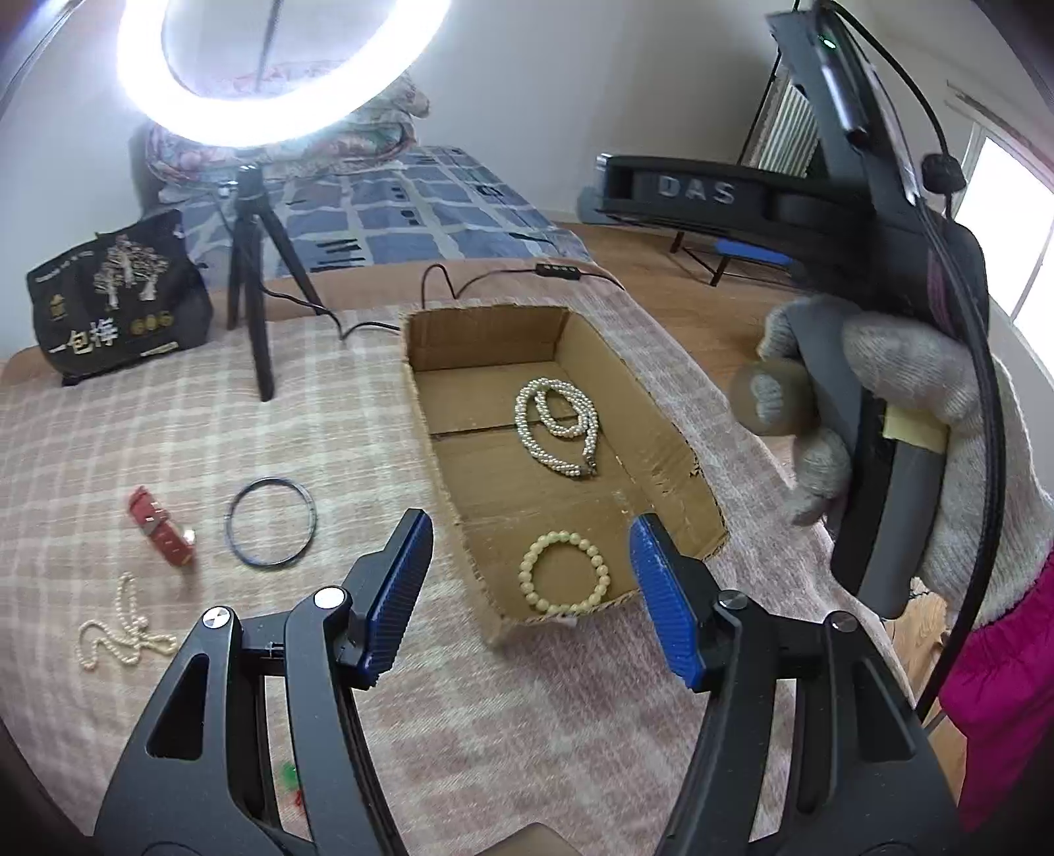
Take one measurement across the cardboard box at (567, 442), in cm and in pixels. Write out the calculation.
True size ≈ 17.5 cm
Endpoints: (442, 483), (661, 412)
Apparent size = sqrt((661 - 442)^2 + (483 - 412)^2) = 230 px
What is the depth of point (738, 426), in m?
0.400
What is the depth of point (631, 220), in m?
0.111
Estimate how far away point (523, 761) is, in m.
0.168
